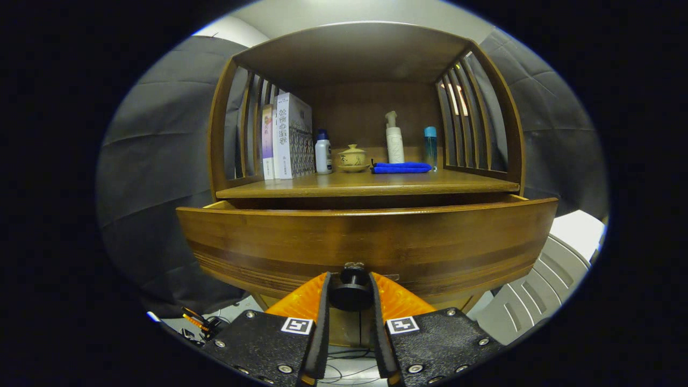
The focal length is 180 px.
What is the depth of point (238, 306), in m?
0.78
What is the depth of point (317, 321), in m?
0.07
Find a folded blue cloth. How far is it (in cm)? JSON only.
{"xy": [402, 167], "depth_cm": 38.0}
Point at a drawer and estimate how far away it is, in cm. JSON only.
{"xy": [365, 242], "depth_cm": 14.2}
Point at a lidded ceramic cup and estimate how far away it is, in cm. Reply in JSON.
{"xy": [352, 158], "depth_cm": 43.1}
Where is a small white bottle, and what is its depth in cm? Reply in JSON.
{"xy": [323, 153], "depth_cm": 42.8}
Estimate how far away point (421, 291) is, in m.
0.15
